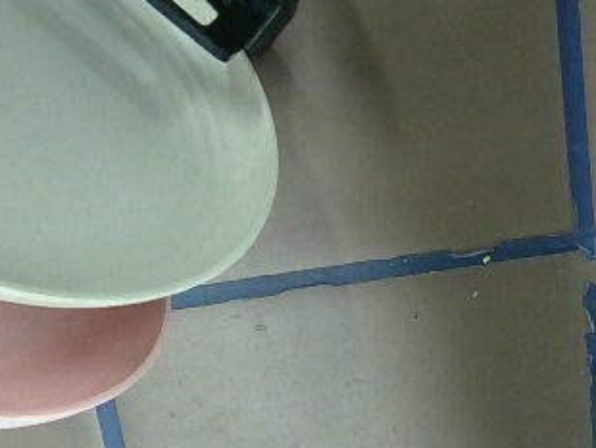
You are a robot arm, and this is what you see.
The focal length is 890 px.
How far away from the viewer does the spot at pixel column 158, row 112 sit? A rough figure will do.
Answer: 35 centimetres or so.
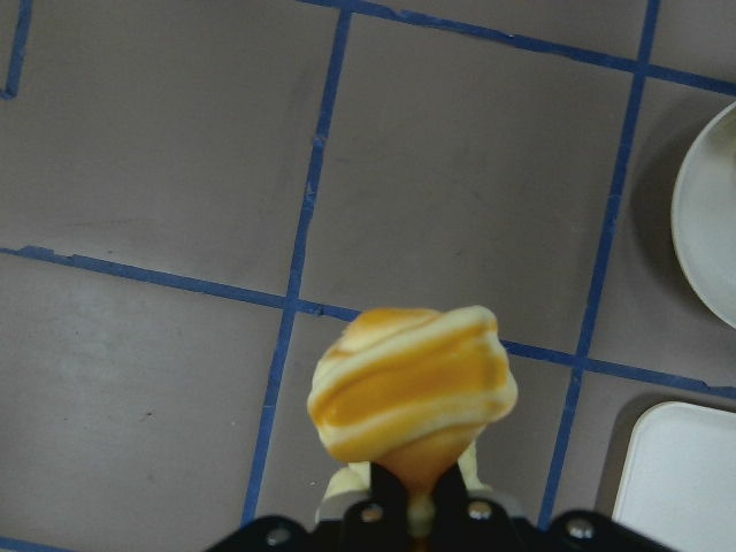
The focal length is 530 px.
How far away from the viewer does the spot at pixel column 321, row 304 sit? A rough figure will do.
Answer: 43 centimetres or so.
